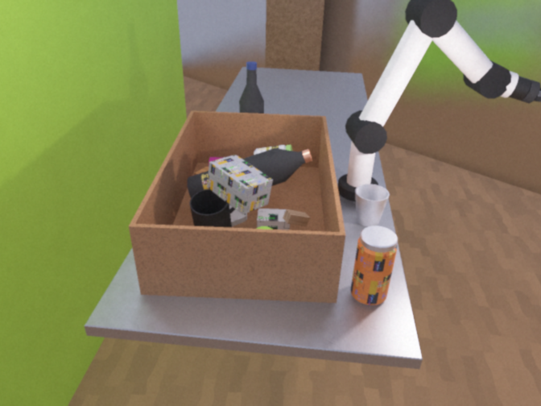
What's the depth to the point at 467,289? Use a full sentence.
The scene depth at the point at 467,289 is 199 cm.
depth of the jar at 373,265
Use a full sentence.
The camera sees the jar at 373,265 at a depth of 85 cm.
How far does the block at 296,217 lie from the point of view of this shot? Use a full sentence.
From the viewpoint of this photo, the block at 296,217 is 106 cm away.
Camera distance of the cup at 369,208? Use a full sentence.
The scene depth at the cup at 369,208 is 111 cm.
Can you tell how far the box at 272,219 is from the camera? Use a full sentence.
The estimated depth of the box at 272,219 from the camera is 108 cm.
